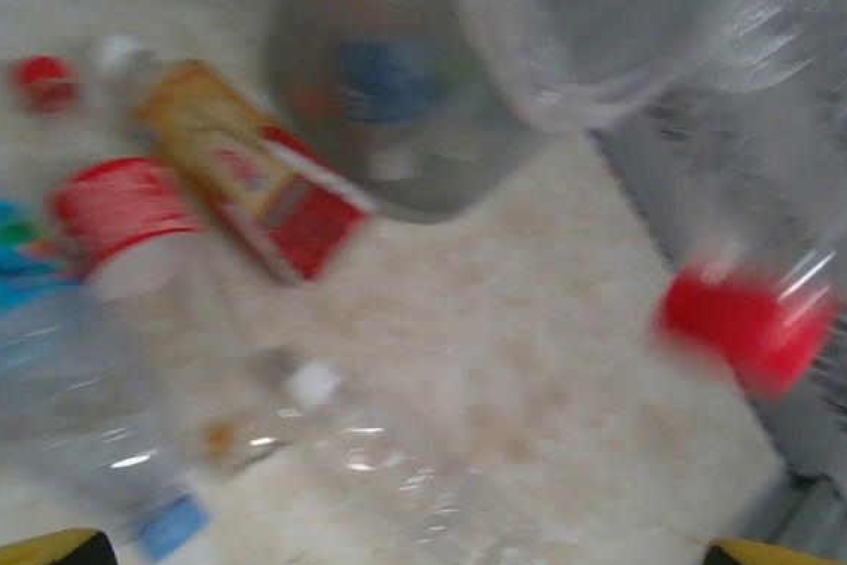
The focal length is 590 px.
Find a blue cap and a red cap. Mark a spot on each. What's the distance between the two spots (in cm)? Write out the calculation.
Blue cap: at (185, 516), depth: about 25.0 cm
Red cap: at (43, 78), depth: about 30.6 cm
Difference in the image plane: about 23.6 cm
Depth difference = 30.6 - 25.0 = 5.6 cm
Straight-line distance = sqrt(difference in the image plane^2 + depth difference^2) = sqrt(23.6^2 + 5.6^2) = 24.3 cm
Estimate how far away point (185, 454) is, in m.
0.302
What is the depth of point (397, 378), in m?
0.394
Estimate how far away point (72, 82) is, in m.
0.313
